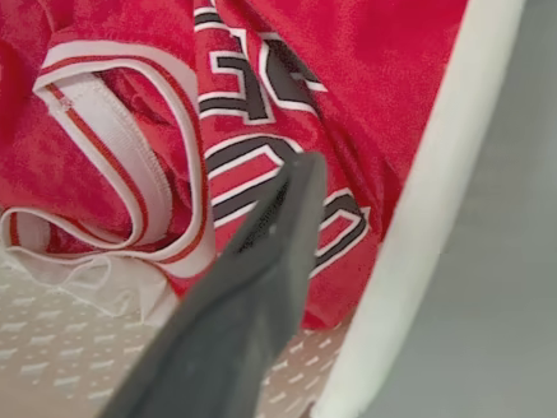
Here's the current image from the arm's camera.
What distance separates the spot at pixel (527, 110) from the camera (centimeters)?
roughly 26.7 cm
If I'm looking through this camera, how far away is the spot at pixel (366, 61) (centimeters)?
roughly 21.8 cm
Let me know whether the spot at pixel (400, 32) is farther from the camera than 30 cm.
no
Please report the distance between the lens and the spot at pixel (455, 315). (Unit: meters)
roughly 0.281 m
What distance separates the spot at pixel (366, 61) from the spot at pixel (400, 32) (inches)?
roughly 0.7 in
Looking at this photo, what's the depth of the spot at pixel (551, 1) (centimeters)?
roughly 26.2 cm
